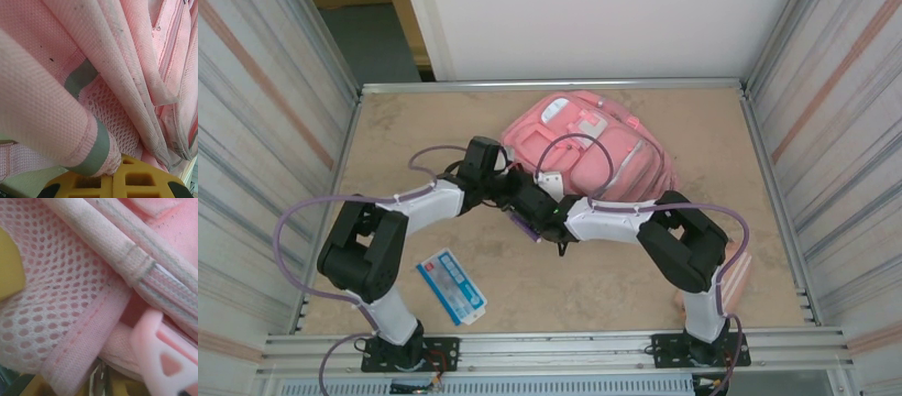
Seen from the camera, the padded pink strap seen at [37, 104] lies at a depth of 0.048 m.
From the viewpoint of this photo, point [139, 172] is 0.070 m away.
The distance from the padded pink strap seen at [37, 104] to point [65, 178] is 0.036 m.
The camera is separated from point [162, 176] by 0.065 m.
